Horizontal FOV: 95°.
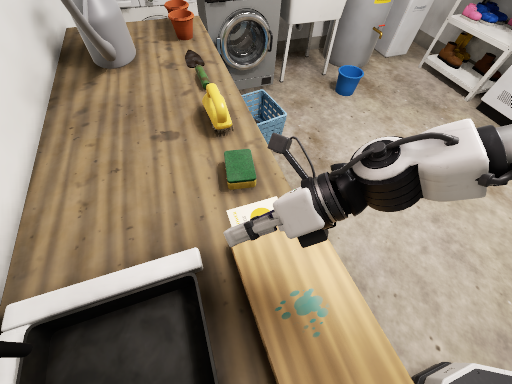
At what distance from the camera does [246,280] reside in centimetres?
40.1

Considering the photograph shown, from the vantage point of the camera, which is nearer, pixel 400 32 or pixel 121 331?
pixel 121 331

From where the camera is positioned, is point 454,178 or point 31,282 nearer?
point 454,178

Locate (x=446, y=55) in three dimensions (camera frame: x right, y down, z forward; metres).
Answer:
(2.035, -1.458, 2.509)

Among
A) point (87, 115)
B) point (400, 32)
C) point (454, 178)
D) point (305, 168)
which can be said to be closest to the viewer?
point (454, 178)

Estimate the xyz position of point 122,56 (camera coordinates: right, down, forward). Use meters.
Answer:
(-0.452, -0.459, 0.796)

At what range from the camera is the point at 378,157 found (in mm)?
245

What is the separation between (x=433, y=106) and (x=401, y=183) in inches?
106.55

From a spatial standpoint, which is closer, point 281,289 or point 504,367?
point 281,289

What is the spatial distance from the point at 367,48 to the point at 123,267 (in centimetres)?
299.5

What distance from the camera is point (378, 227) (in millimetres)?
1502

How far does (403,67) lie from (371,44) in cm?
54.5

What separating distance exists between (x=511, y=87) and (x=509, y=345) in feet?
6.660

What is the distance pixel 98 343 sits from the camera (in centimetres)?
35.7

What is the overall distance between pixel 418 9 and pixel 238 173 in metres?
3.185

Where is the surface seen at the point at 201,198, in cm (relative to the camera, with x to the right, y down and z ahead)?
(-12.0, 1.4, 51.7)

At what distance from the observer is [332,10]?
202.1 centimetres

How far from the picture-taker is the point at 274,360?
33.9 cm

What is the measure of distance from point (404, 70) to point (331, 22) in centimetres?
99.0

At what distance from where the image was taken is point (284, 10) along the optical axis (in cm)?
199.7

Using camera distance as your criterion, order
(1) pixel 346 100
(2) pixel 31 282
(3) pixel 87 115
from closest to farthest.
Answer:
1. (2) pixel 31 282
2. (3) pixel 87 115
3. (1) pixel 346 100

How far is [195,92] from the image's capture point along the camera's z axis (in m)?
0.745

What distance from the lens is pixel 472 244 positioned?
4.775ft
